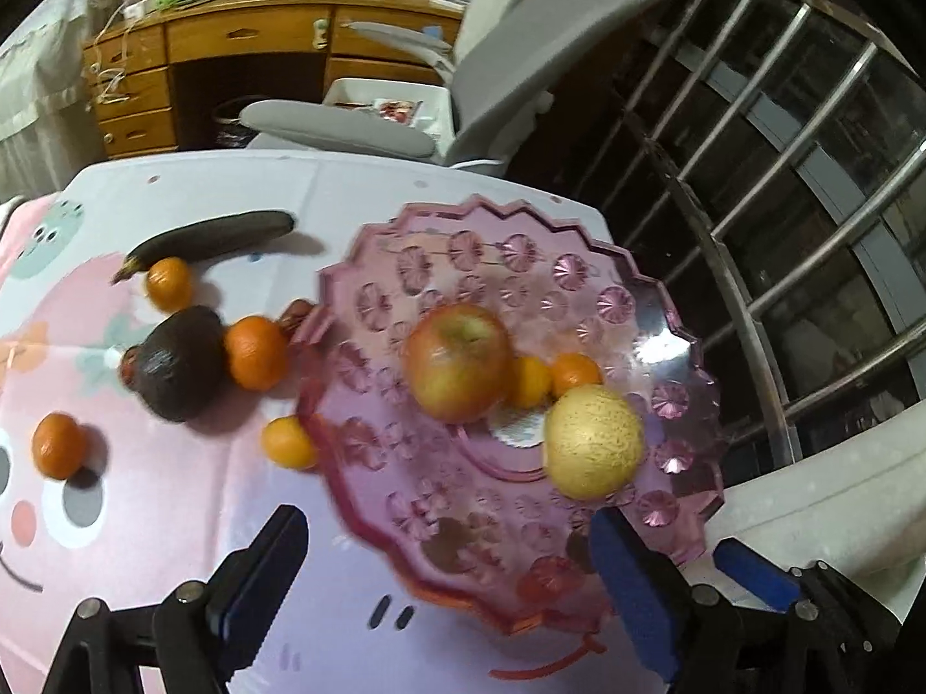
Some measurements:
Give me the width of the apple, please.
6.2 cm
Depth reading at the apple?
20.9 cm
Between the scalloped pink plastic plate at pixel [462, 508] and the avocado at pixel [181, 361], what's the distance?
17.7 cm
